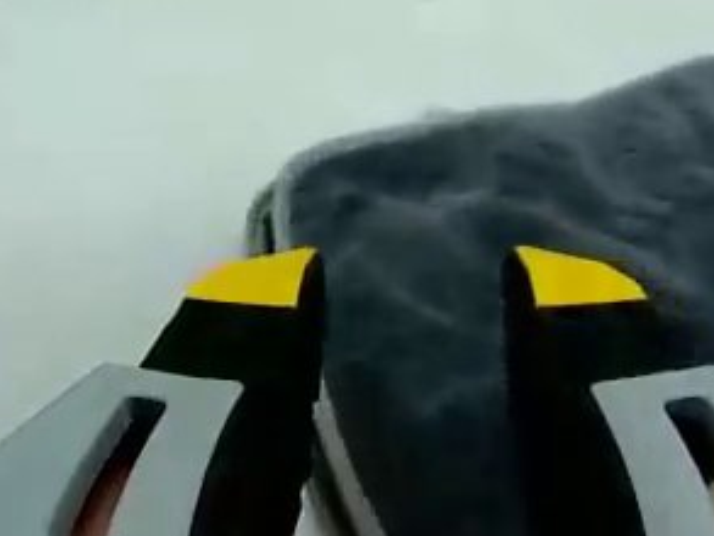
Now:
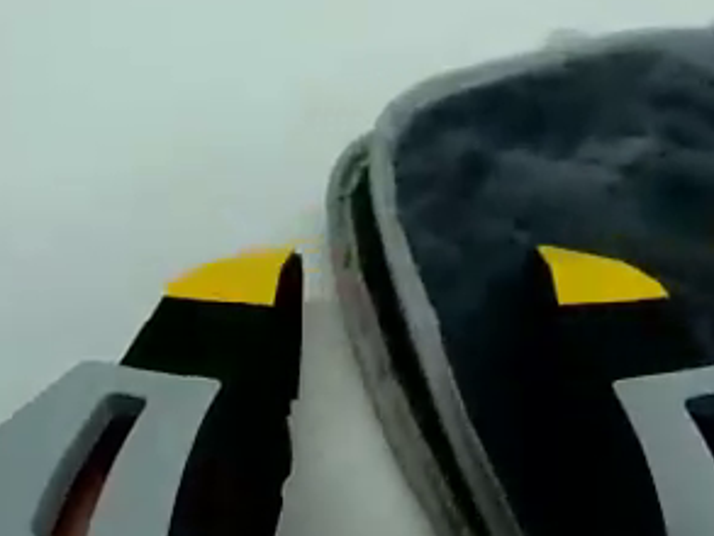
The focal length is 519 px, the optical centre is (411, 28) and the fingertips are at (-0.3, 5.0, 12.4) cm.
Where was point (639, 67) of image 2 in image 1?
[491, 135]
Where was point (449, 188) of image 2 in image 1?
[329, 222]
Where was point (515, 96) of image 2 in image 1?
[385, 157]
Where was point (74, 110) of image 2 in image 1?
[76, 156]
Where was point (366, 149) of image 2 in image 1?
[271, 194]
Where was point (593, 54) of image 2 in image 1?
[452, 125]
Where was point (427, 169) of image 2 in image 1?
[315, 208]
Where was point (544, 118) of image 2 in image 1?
[406, 175]
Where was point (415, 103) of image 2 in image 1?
[309, 160]
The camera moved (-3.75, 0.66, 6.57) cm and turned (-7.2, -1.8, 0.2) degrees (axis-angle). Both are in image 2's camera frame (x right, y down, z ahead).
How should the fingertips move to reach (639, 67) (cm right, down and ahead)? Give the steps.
In image 1: (491, 135)
Lens distortion: too large to triangulate
Depth by eye ≈ 18.0 cm
Right of the camera ≈ 8.5 cm
Down from the camera ≈ 1.4 cm
Offset = (right, down, depth) − fingertips = (8.5, 1.4, 18.0) − (-0.3, 5.0, 12.4) = (8.8, -3.6, 5.6) cm
If I closed now, would that point be between the fingertips? no
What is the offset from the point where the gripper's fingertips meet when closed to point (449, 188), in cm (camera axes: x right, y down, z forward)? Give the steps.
In image 1: (329, 222)
Lens distortion: too large to triangulate
Depth by eye ≈ 13.9 cm
Right of the camera = (x − centre x) × depth ÷ focal length = (449 − 411) × 13.9 ÷ 519 = 1.0 cm
Down from the camera = (y − centre y) × depth ÷ focal length = (188 − 28) × 13.9 ÷ 519 = 4.3 cm
Offset = (right, down, depth) − fingertips = (1.0, 4.3, 13.9) − (-0.3, 5.0, 12.4) = (1.3, -0.7, 1.5) cm
If I closed now, would that point be between the fingertips? maybe
